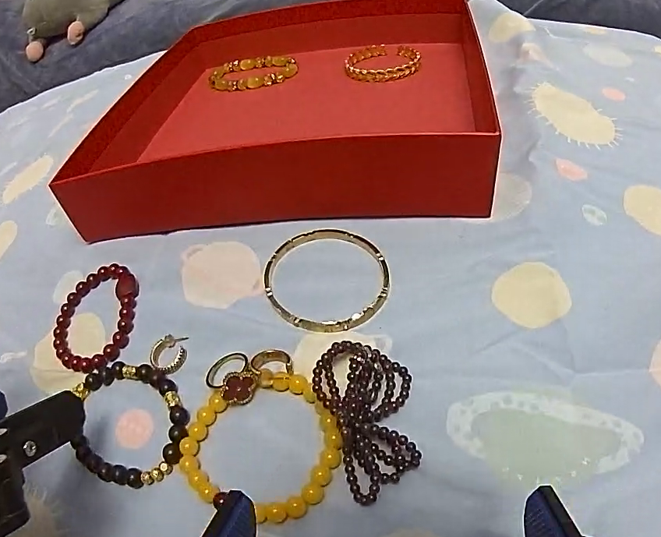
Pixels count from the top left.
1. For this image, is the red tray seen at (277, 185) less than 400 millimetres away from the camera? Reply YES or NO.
YES
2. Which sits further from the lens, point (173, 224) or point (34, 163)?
point (34, 163)
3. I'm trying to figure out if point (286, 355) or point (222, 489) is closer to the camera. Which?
point (222, 489)
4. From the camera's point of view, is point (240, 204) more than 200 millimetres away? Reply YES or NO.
YES
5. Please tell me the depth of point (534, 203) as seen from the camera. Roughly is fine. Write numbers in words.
two hundred thirty-one millimetres
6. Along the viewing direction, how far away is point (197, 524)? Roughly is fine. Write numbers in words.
one hundred fifty-five millimetres
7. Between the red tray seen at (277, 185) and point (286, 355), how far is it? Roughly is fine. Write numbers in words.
eighty-six millimetres
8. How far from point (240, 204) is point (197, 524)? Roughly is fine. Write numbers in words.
one hundred fifty-four millimetres
